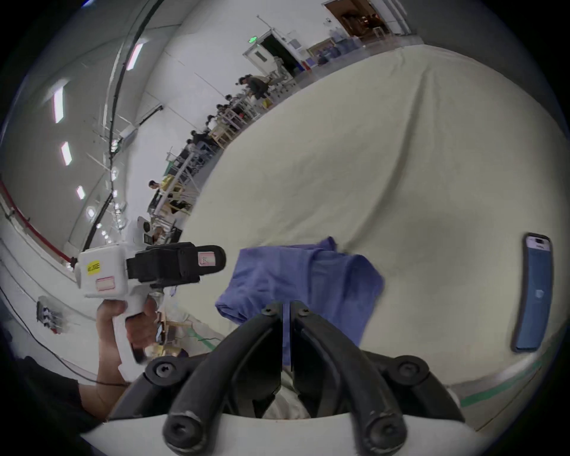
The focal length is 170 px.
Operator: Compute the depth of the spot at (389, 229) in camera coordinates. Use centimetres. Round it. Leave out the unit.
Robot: 23
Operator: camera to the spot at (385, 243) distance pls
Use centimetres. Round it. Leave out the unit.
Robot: 23
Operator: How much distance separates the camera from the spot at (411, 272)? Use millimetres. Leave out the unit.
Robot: 181
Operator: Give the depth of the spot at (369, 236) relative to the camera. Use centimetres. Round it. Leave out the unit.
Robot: 25
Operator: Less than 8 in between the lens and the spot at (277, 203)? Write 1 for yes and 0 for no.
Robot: 0
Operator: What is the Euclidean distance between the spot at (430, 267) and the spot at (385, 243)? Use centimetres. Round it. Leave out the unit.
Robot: 8
